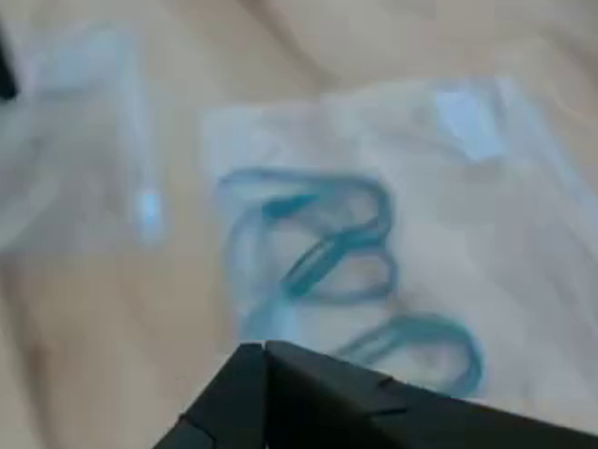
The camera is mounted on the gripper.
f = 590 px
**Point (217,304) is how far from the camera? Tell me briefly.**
About 22.4 cm.

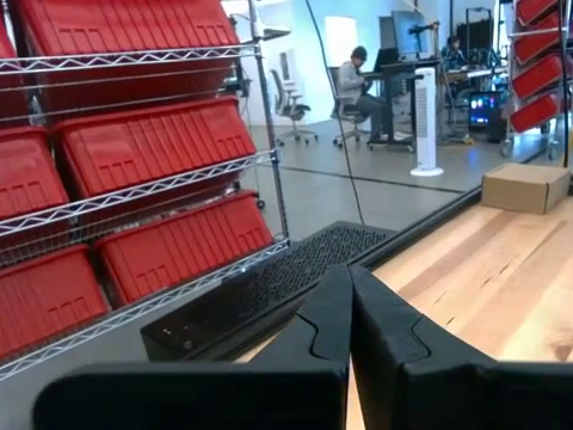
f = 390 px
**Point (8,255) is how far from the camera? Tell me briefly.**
About 102.4 cm.

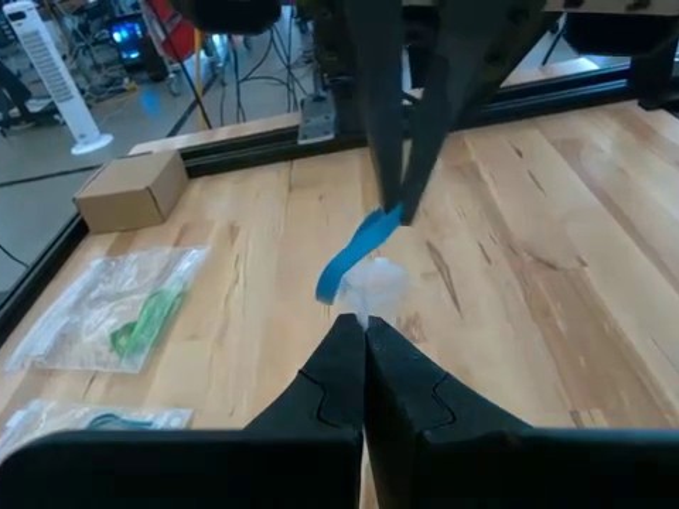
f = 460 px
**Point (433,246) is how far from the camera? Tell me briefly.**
About 42.9 cm.

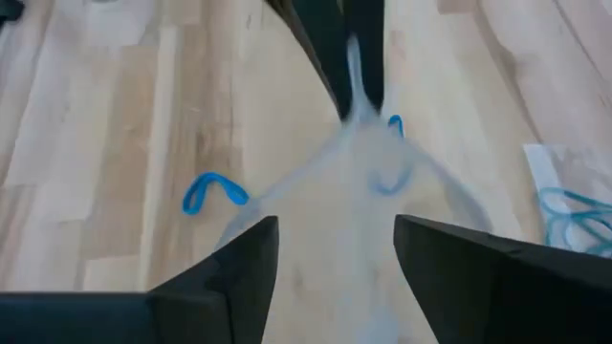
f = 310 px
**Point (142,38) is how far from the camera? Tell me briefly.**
About 33.9 cm.

